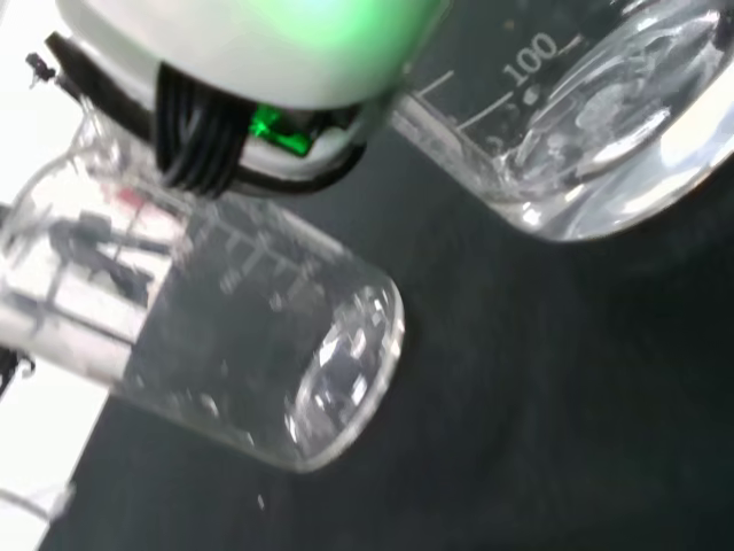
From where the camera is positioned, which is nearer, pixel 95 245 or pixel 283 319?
pixel 95 245

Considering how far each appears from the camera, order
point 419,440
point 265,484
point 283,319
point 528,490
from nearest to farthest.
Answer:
point 528,490
point 419,440
point 283,319
point 265,484

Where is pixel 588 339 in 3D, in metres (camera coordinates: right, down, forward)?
(0.039, 0.011, 0.127)

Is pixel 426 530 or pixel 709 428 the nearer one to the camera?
pixel 709 428

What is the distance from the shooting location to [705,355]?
105mm

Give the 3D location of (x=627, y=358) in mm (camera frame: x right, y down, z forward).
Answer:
(43, 14, 117)

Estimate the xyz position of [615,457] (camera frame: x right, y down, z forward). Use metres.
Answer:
(0.038, 0.028, 0.109)

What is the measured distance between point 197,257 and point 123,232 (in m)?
0.018

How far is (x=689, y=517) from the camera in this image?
9.4cm

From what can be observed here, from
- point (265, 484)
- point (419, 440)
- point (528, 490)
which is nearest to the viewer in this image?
point (528, 490)

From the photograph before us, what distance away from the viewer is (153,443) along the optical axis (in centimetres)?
35.0

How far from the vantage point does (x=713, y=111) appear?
0.112 metres

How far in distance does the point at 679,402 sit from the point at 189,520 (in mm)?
197

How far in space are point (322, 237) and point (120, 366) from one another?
63 mm

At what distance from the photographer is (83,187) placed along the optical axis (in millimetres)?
157

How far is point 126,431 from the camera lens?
0.413 metres

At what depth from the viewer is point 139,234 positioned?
163 mm

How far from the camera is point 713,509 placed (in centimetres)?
9.2

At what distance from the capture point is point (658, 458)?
10.3 centimetres

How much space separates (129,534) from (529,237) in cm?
23.6

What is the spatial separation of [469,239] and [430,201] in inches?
1.43

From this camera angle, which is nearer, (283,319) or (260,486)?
(283,319)

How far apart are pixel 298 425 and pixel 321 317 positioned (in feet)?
0.095
